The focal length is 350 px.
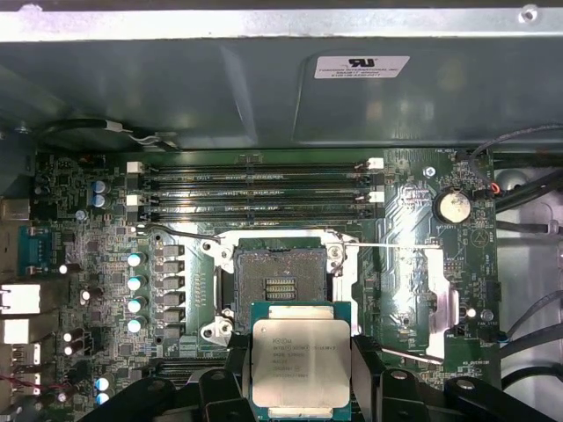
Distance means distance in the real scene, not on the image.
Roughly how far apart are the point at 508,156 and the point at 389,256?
114 mm

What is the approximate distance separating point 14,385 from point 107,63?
0.211 metres

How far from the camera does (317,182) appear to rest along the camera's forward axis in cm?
22.7

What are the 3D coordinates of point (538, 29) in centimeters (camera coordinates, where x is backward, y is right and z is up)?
(-8.2, 6.1, 4.4)

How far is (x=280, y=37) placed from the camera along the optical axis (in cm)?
8.2

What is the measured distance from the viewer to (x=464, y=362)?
226mm

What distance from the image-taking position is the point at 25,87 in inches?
4.89

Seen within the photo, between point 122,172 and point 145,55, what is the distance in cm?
15.2

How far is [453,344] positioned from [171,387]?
0.626 ft

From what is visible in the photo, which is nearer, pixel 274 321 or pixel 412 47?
pixel 412 47

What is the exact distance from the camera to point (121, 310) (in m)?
0.226

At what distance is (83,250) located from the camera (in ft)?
0.746

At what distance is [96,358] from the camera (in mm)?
224

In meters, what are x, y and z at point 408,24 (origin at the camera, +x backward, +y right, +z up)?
(-0.081, 0.030, 0.045)

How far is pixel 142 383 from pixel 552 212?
0.924ft

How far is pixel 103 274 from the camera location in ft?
0.744

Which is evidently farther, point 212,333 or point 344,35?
point 212,333

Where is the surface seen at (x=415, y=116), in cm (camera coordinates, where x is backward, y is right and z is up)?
(-17.4, 6.8, 5.0)

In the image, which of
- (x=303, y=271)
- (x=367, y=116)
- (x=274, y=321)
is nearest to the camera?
(x=274, y=321)

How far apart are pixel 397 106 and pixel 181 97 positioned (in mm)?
97

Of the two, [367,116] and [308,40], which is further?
[367,116]

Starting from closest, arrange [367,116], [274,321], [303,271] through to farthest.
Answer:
[274,321] → [367,116] → [303,271]

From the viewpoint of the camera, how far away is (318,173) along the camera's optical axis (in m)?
0.227
